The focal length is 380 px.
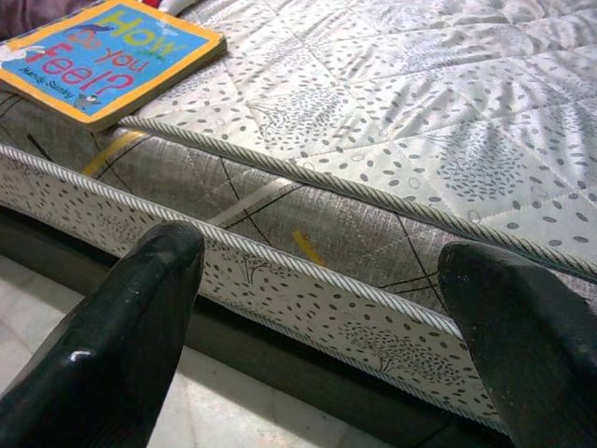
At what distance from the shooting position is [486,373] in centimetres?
7.9

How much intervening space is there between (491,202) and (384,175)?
0.08 metres

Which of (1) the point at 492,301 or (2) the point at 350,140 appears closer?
(1) the point at 492,301

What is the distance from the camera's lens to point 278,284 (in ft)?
1.09

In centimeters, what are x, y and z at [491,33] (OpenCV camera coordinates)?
(23.5, -23.4, 45.9)

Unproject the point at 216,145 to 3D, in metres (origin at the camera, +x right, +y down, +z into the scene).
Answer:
(-0.067, -0.063, 0.304)

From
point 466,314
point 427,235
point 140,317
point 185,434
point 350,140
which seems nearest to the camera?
point 140,317

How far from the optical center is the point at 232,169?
29.7 cm

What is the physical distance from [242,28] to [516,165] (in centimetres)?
34.8

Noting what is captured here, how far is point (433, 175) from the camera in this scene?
0.924 ft

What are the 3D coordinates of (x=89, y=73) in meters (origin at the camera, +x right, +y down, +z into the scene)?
(-0.196, -0.141, 0.351)

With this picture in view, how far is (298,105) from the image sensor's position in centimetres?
34.4

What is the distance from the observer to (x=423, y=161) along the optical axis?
0.29 m

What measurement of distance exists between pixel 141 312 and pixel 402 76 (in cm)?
38.4

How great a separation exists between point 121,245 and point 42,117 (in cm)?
14.8

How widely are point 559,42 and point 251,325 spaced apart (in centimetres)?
48.9

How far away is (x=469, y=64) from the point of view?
1.317ft

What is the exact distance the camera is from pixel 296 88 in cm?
36.6

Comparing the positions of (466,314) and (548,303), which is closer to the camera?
(548,303)

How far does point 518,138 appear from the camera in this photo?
313 millimetres

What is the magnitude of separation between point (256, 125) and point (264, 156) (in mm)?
44

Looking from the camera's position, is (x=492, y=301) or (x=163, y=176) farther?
(x=163, y=176)

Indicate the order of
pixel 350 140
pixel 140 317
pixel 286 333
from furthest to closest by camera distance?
pixel 286 333
pixel 350 140
pixel 140 317
